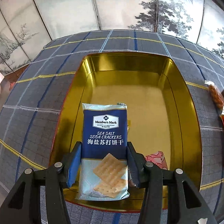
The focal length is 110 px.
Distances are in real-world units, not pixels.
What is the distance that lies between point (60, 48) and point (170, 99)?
0.43 meters

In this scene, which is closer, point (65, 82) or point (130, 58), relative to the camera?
point (130, 58)

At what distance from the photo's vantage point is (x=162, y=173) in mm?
63

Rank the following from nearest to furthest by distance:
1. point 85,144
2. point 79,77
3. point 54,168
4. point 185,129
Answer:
point 54,168, point 85,144, point 185,129, point 79,77

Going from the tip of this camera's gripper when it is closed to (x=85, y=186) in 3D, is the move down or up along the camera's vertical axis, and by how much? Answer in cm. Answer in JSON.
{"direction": "down", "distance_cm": 3.5}

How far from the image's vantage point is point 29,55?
89.2 cm

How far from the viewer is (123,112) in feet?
0.41

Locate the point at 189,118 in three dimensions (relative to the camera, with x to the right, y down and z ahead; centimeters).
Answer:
(11.2, 0.8, 12.2)

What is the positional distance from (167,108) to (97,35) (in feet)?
1.29

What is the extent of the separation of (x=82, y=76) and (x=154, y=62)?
144 mm

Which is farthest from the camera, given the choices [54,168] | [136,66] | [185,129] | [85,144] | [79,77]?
[136,66]

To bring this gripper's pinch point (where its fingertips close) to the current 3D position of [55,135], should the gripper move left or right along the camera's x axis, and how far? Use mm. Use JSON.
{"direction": "left", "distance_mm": 55}

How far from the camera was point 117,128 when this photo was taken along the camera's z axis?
117mm

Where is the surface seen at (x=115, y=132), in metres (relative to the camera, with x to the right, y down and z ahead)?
(0.004, 0.023, 0.115)

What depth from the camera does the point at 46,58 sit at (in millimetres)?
312

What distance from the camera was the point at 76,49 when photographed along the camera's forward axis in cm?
30.8

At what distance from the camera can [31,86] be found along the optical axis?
0.24 metres

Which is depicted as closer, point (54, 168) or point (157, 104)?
point (54, 168)

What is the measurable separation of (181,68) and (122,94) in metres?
0.19

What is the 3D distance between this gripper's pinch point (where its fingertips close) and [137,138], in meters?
0.05

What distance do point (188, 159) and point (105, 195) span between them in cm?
11.8

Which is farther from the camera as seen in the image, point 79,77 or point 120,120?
point 79,77

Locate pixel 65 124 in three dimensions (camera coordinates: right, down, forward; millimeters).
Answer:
(-63, 17, 134)

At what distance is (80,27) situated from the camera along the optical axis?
28.09 inches

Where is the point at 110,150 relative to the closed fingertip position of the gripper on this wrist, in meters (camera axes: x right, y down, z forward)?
(0.009, -0.001, -0.022)

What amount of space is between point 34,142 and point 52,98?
10.1cm

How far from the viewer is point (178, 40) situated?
32.8cm
